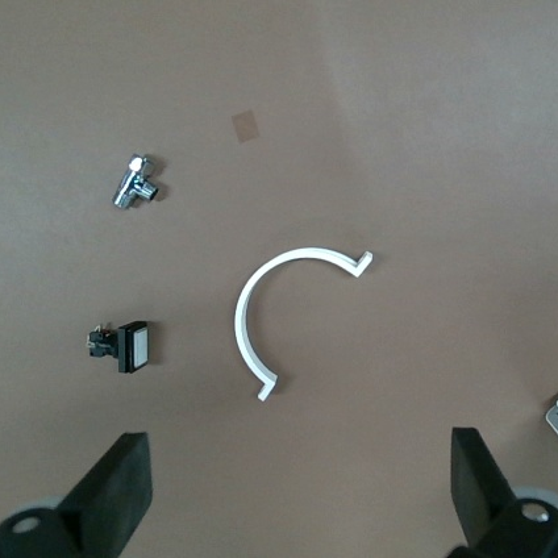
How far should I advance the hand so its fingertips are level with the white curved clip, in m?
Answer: The fingertips would come level with the white curved clip after a forward move of 0.382 m.
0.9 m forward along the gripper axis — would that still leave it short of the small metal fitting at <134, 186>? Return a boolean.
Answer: false
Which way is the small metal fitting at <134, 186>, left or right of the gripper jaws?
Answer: To reach the small metal fitting at <134, 186>, the hand has to go left.
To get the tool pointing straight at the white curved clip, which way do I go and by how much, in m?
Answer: For a straight-on approach to the white curved clip, shift the end effector 0.010 m right and 0.017 m up.
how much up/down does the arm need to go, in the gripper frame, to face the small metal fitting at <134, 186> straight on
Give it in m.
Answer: The up/down move of the end effector in its own frame that lines it up with the small metal fitting at <134, 186> is 0.094 m up.
